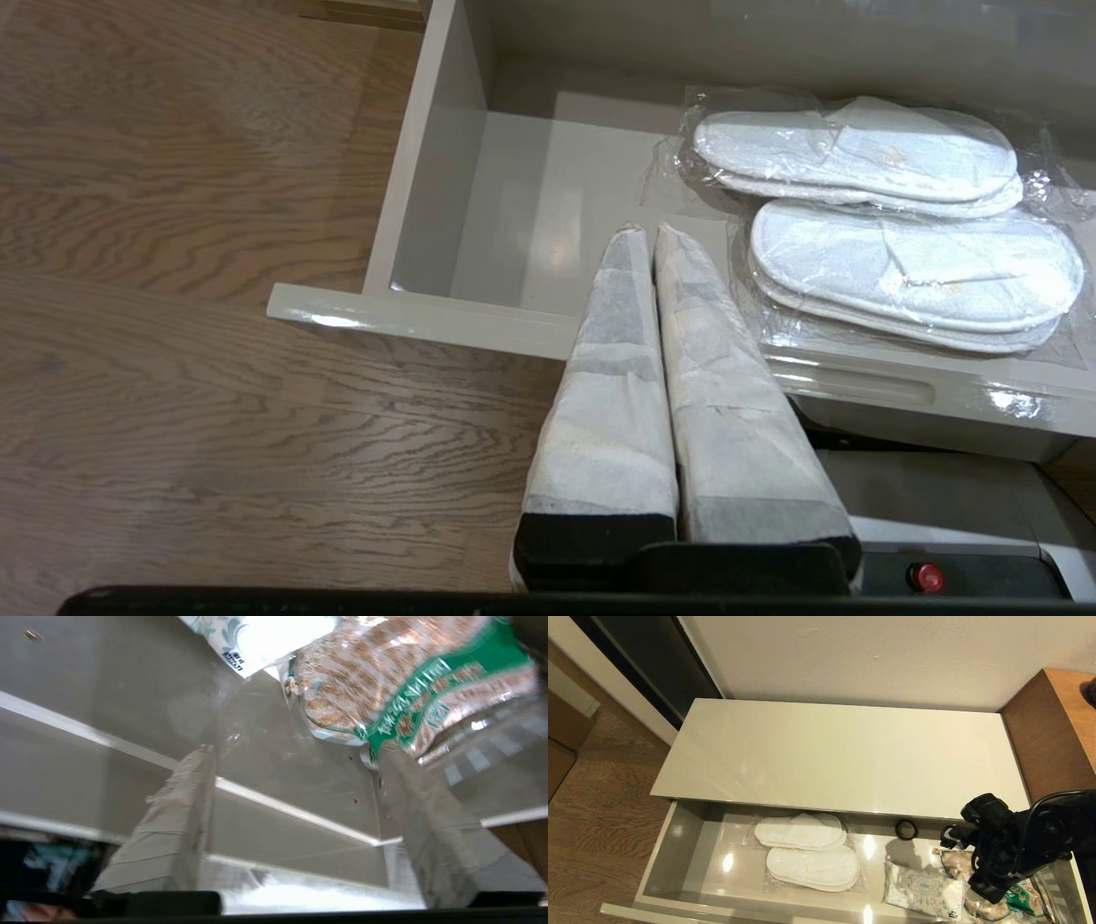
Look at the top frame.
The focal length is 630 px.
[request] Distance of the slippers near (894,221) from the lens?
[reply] ~52.8cm
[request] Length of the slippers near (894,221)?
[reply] ~26.6cm
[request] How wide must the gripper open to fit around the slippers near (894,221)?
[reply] ~10.2cm
